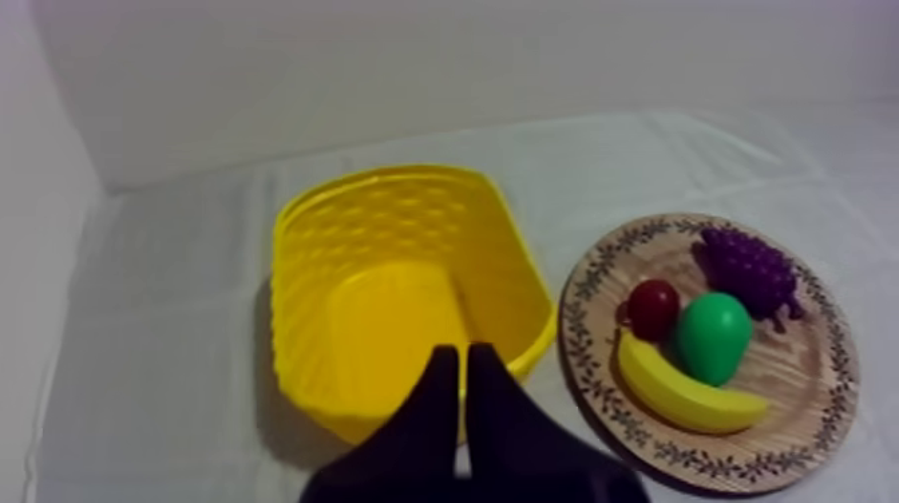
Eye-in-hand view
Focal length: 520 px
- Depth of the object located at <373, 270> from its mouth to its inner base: 10.7 cm
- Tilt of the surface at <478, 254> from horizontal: 77 deg
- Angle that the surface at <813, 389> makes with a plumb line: 75 deg
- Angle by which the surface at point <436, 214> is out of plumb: 8 deg
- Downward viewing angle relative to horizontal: 46 deg
